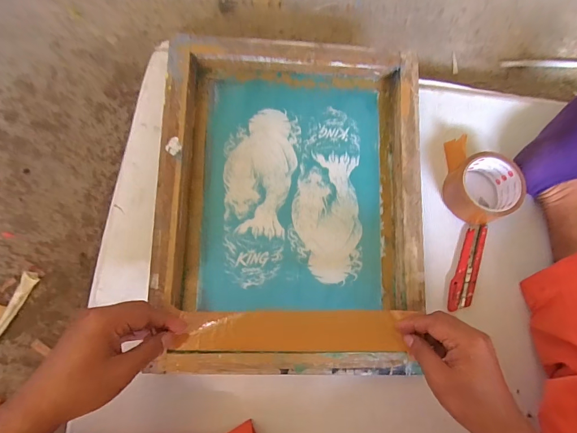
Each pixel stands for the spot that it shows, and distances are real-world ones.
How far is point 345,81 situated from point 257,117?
0.145 meters

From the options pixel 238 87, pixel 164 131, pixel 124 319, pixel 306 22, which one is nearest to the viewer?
pixel 124 319

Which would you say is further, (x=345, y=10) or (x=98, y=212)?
(x=345, y=10)

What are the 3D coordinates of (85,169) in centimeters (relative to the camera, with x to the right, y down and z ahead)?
(-32.1, -7.5, 55.0)

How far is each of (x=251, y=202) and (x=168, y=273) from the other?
145 mm

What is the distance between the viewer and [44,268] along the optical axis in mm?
525

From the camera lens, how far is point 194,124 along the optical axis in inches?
19.24

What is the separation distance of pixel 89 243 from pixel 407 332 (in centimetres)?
47.8

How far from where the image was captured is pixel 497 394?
310 mm

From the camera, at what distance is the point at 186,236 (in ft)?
1.550

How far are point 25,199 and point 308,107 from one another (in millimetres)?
461

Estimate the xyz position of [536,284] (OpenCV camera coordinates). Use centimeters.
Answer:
(34.1, 9.3, 44.1)

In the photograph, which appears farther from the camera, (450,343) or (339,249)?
(339,249)

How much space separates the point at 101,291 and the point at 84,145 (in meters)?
0.246

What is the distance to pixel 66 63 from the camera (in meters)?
0.574

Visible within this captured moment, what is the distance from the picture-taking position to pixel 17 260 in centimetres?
53.0

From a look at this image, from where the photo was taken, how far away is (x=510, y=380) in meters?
0.460

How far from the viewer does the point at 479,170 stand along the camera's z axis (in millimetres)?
490

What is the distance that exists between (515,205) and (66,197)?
26.06 inches

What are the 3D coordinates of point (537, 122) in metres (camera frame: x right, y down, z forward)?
(0.394, -0.148, 0.506)

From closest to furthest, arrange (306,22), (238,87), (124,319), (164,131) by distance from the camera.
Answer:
1. (124,319)
2. (164,131)
3. (238,87)
4. (306,22)

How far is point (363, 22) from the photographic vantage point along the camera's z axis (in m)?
0.606

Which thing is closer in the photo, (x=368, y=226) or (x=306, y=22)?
(x=368, y=226)
